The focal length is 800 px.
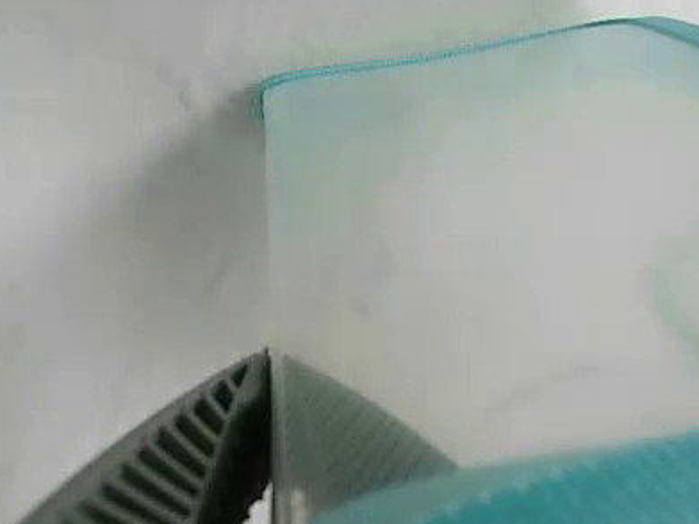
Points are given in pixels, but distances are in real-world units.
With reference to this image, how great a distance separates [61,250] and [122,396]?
2.11 inches

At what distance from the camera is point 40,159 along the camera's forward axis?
0.875 feet

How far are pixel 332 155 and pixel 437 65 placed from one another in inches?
2.30

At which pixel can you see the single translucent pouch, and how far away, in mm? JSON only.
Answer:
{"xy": [548, 245], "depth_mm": 204}

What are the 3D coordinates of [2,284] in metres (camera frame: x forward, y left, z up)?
(0.268, 0.116, -0.008)

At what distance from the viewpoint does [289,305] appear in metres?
0.212

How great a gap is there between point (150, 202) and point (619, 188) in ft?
0.492

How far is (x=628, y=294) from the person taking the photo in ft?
0.671

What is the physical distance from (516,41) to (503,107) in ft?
0.199

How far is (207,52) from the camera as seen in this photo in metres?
0.269

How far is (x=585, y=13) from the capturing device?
274 mm

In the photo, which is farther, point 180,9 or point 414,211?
point 180,9

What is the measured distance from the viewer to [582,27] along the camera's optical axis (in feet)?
0.852

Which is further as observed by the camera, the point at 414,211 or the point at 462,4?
the point at 462,4

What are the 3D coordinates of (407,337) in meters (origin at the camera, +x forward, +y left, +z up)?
(0.200, -0.014, -0.018)

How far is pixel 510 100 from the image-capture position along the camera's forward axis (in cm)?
20.3

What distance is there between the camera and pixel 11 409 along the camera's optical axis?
0.270m

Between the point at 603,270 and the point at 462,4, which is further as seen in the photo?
the point at 462,4
